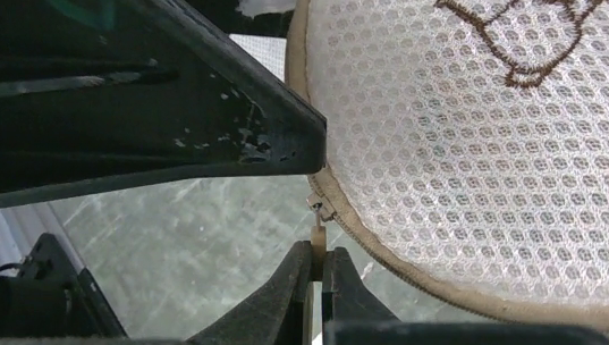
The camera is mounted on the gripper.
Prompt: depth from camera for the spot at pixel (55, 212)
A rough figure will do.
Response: The z-distance from the camera to the spot at pixel (55, 212) is 0.56 m.

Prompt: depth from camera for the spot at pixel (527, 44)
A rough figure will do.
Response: The z-distance from the camera to the spot at pixel (527, 44) is 0.13 m.

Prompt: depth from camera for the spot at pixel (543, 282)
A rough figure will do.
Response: The z-distance from the camera to the spot at pixel (543, 282) is 0.11 m.

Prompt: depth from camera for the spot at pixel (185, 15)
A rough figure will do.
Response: The z-distance from the camera to the spot at pixel (185, 15) is 0.09 m.

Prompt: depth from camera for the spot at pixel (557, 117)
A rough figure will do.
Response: The z-distance from the camera to the spot at pixel (557, 117) is 0.12 m.

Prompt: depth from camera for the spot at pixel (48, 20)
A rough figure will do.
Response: The z-distance from the camera to the spot at pixel (48, 20) is 0.09 m.

